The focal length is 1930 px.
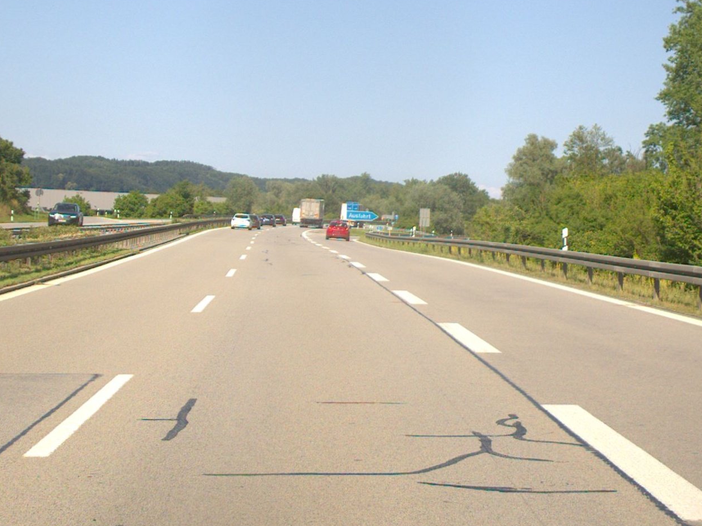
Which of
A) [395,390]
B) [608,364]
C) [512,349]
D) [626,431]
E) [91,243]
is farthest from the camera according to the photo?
[91,243]

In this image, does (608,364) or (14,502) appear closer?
(14,502)

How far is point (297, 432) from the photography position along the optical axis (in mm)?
13559

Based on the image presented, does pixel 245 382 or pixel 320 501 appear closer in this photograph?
pixel 320 501

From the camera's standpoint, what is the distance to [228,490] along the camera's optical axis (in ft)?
35.0

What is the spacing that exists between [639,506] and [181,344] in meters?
12.3

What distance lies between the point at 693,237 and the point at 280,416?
2409 inches

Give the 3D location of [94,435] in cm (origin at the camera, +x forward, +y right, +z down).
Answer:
(1328, -177, 118)

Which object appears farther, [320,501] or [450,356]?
[450,356]

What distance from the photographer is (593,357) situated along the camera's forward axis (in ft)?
68.6

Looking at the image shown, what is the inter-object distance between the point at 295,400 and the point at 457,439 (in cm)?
269

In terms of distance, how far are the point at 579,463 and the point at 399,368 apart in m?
7.17

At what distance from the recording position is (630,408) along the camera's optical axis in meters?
15.5

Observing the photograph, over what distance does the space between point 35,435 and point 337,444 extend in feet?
6.95

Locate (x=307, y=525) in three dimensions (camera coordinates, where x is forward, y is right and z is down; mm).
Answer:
(9464, -212, 1276)

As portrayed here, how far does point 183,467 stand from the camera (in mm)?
11656

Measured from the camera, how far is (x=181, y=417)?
1443 cm

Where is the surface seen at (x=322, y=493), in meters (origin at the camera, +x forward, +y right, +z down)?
(10.56, -0.16, 1.25)

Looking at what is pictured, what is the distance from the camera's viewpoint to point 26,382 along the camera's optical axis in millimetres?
17130

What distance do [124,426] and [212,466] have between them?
2.12 meters

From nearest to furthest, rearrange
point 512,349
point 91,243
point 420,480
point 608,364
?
point 420,480
point 608,364
point 512,349
point 91,243

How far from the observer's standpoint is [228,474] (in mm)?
11379

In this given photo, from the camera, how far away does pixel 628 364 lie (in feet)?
65.6
